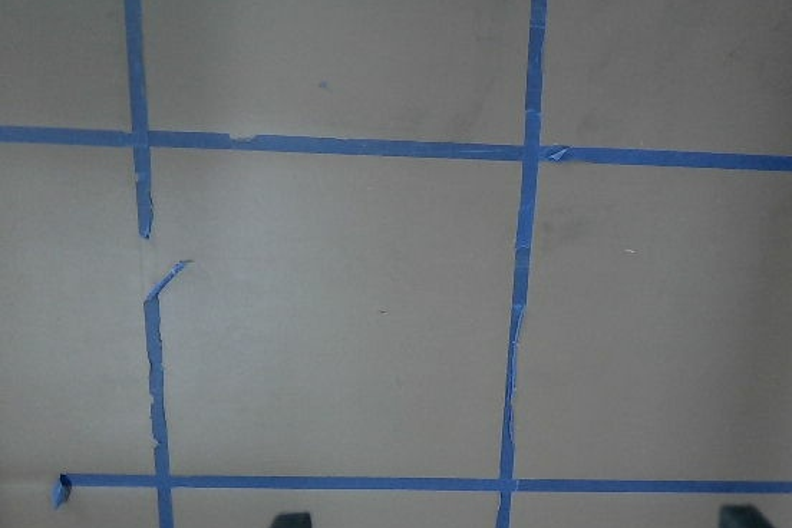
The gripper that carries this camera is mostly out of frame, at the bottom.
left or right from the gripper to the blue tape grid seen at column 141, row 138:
left
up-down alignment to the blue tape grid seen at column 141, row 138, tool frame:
up 12.1 cm
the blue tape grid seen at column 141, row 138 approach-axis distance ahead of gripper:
26.1 cm
